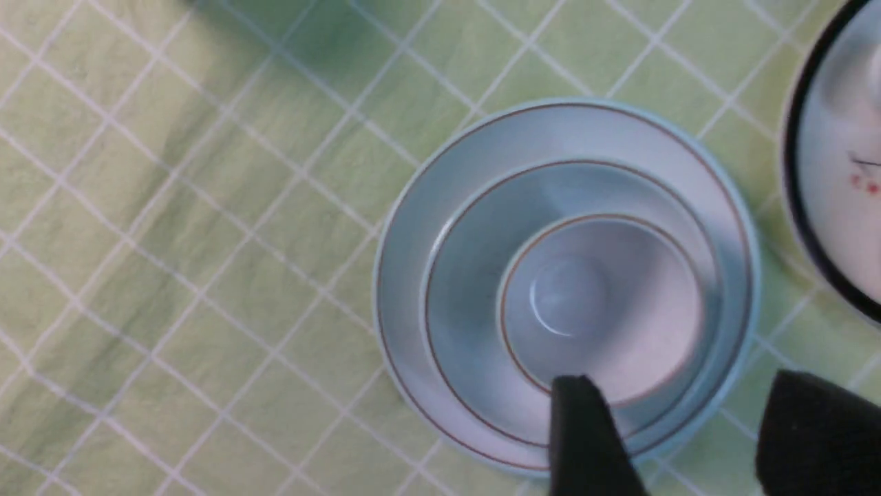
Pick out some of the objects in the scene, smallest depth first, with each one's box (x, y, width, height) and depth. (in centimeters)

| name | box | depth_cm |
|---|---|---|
| white plate | [421, 159, 302, 288] | 27.5 |
| white plate | [374, 99, 386, 376] | 29.2 |
| white plate | [780, 0, 101, 325] | 29.3 |

